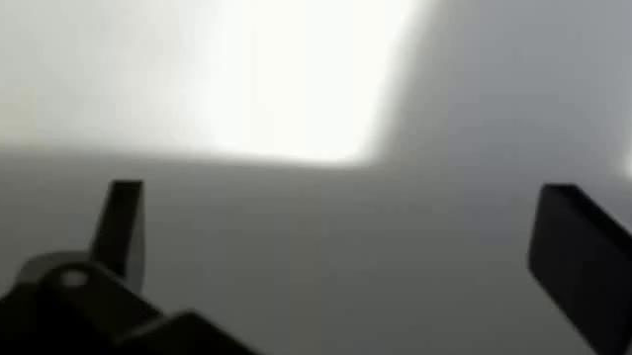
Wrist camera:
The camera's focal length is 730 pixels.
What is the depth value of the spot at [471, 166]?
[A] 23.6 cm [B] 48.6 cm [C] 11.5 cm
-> B
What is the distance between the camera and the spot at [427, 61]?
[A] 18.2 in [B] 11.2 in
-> A
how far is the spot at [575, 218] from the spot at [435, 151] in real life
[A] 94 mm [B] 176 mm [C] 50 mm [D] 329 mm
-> D
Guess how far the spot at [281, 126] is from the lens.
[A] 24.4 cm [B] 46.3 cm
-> B
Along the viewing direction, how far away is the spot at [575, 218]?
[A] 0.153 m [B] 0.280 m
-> A
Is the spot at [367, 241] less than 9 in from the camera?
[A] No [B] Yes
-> A
